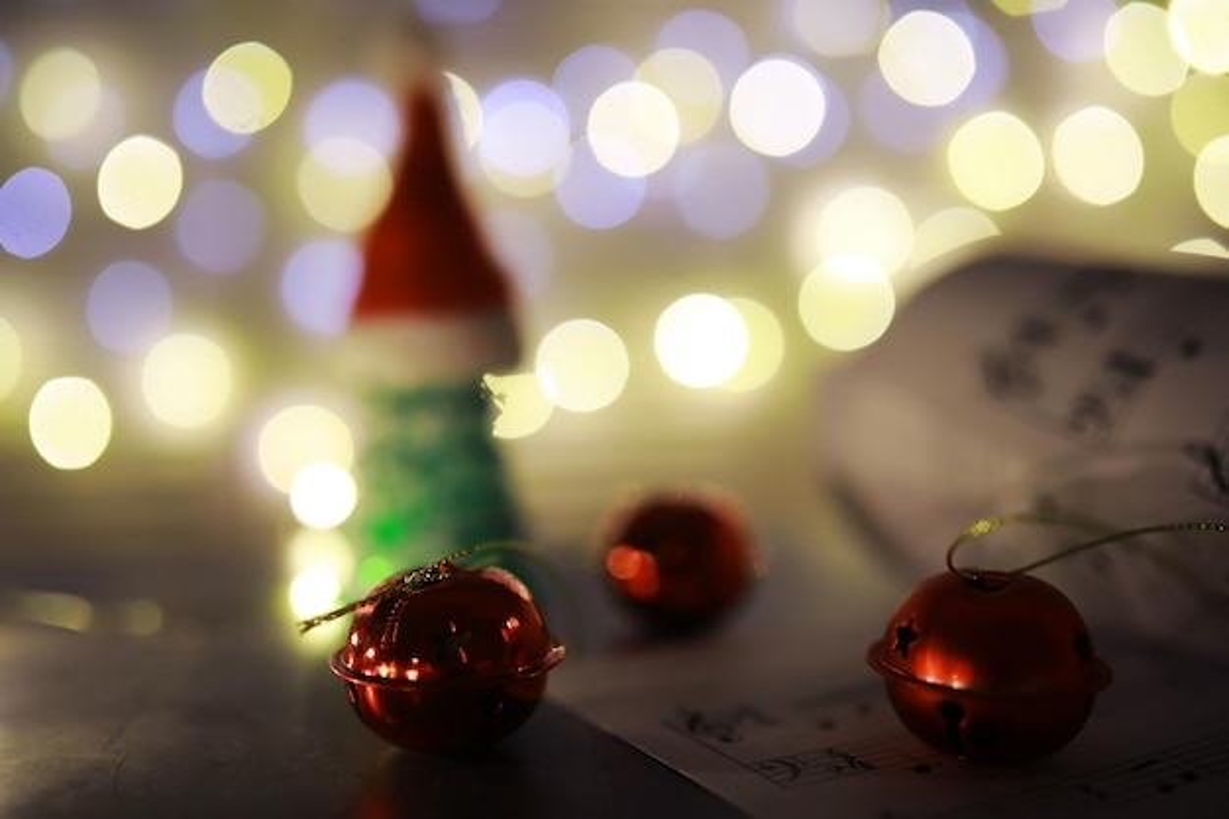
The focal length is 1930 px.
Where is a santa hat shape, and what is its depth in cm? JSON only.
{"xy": [430, 270], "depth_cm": 39.1}
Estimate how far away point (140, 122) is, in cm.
50.9
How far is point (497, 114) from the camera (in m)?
0.540
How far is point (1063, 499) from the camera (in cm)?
38.3
